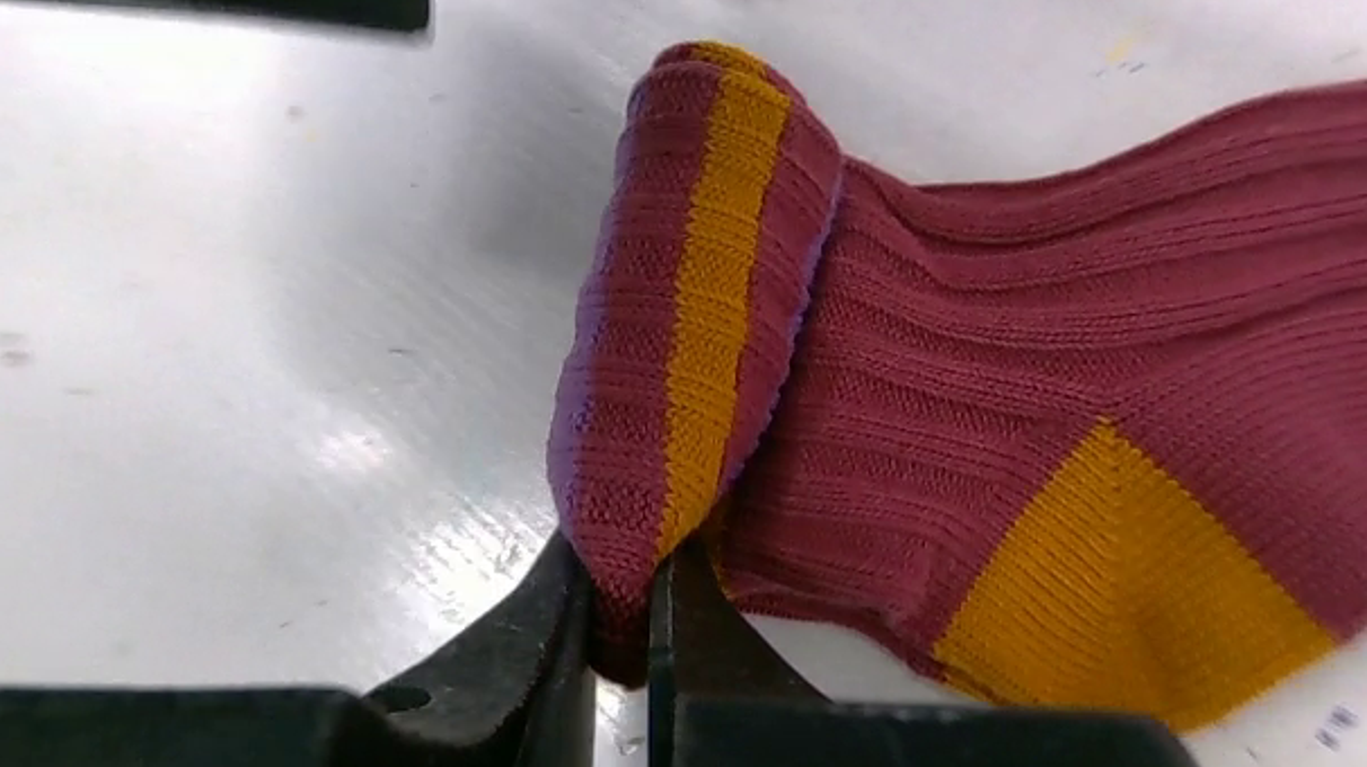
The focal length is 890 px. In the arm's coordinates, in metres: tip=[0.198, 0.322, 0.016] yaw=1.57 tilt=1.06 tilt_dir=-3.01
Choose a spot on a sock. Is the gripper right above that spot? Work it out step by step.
Sock: pixel (1029, 432)
Going straight down, the gripper lands at: (648, 539)
Error right in the image ~ 0.064 m
Error up in the image ~ 0.016 m
Image right, in the arm's axes = (cos(yaw), sin(yaw)) = (cos(1.57), sin(1.57)) = (0.001, 1.000)
Image up, in the arm's axes = (-sin(yaw), cos(yaw)) = (-1.000, 0.001)
Move = error right * image right + error up * image up = 0.064 * (0.001, 1.000) + 0.016 * (-1.000, 0.001) = (-0.016, 0.064) m
Target = tip + move = (0.198, 0.322) + (-0.016, 0.064) = (0.182, 0.386) m
Distance to move = sqrt((-0.016)**2 + 0.064**2) = 0.066 m
Lined up (within 0.02 m)? 0.066 >= 0.02, so no
